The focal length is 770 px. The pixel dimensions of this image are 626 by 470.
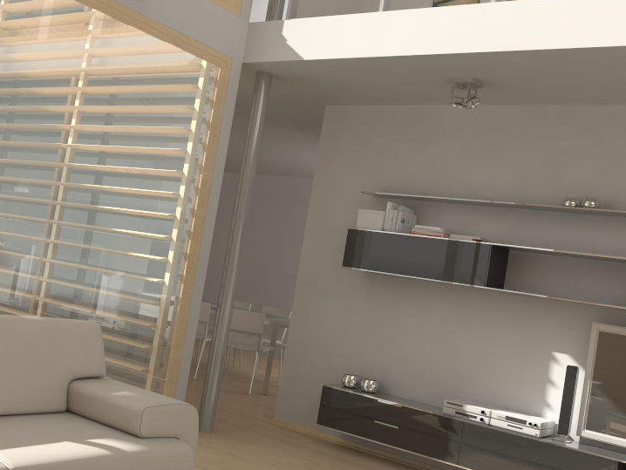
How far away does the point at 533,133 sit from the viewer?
5410mm

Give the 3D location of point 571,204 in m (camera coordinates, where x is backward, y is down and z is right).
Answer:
(-5.04, -0.20, 1.71)

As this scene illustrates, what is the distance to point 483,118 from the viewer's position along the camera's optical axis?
566 cm

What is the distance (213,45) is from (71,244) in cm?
173

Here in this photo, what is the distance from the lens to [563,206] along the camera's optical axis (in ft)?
16.7

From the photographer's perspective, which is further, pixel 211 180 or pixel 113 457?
pixel 211 180

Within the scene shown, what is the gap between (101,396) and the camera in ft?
11.7

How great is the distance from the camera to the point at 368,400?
556cm

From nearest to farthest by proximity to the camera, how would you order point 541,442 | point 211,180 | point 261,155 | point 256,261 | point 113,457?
1. point 113,457
2. point 541,442
3. point 211,180
4. point 261,155
5. point 256,261

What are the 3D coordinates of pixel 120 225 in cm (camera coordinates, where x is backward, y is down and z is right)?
(-498, -6, -121)

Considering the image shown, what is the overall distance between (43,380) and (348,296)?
9.81 ft

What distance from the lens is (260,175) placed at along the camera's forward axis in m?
12.1

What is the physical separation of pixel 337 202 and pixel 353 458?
2.04 m

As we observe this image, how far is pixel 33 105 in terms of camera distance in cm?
444

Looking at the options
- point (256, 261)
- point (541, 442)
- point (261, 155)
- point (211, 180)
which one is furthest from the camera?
point (256, 261)

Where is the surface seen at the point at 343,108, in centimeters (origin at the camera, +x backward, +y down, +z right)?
(-646, -105, 26)

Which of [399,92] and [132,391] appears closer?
[132,391]

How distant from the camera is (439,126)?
588cm

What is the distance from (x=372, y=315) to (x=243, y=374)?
3.51m

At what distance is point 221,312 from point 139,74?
180 cm

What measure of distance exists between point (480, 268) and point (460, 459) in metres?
1.28

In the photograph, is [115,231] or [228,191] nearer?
[115,231]

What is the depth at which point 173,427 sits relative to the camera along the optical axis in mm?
3535
